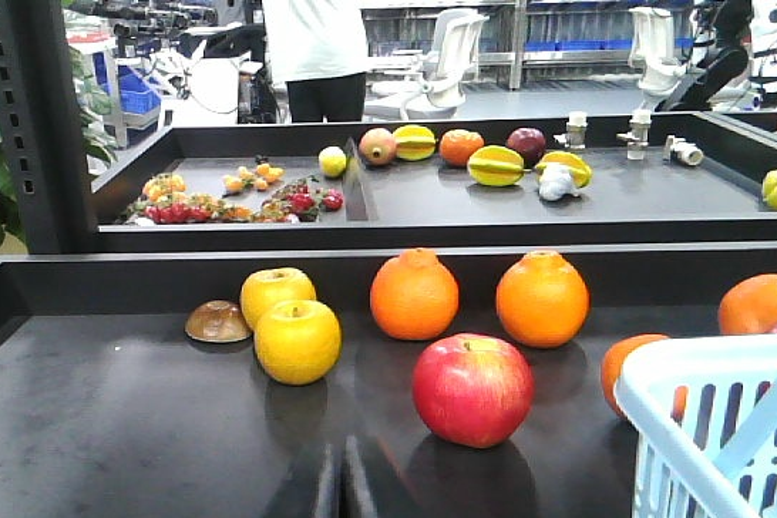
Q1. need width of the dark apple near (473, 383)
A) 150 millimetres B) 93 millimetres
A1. B

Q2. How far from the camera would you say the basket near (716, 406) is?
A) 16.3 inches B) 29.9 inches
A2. A

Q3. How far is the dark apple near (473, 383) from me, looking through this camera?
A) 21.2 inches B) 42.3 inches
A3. A

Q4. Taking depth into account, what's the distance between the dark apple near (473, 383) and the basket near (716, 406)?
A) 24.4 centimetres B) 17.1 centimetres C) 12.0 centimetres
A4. B

